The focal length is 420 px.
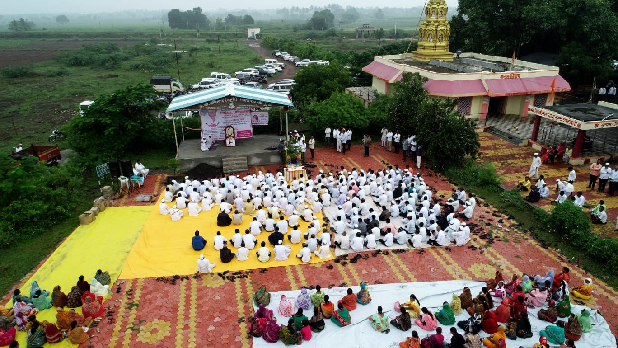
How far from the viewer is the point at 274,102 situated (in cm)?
1855

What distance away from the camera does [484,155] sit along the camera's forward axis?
63.7 ft

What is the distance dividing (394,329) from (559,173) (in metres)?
12.1

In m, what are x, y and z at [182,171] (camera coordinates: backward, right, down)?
(-18.09, -5.49, -0.11)

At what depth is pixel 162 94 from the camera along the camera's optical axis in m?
31.4

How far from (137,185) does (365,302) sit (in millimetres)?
10775

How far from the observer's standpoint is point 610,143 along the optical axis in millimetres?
18859

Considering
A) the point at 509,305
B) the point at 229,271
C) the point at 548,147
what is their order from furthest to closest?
the point at 548,147, the point at 229,271, the point at 509,305

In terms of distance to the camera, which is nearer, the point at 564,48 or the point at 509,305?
the point at 509,305

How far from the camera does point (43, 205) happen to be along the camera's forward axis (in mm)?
13516

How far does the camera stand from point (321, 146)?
21438 millimetres

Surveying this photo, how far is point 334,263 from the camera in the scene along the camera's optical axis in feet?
37.3

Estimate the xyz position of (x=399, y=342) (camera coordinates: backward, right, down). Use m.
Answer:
(-8.48, 1.84, 3.43)

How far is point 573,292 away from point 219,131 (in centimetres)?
1513

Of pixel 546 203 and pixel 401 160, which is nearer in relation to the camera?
pixel 546 203

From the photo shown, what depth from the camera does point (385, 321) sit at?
8.78m

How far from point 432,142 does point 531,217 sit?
508 cm

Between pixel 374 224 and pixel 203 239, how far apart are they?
5.07m

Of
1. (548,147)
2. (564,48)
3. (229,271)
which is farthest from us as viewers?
(564,48)

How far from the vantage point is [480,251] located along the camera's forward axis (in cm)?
1191

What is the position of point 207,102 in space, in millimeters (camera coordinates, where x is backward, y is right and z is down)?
(-17953, -4397, -3091)

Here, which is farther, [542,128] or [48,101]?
[48,101]

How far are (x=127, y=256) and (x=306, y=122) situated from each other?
12.7 m
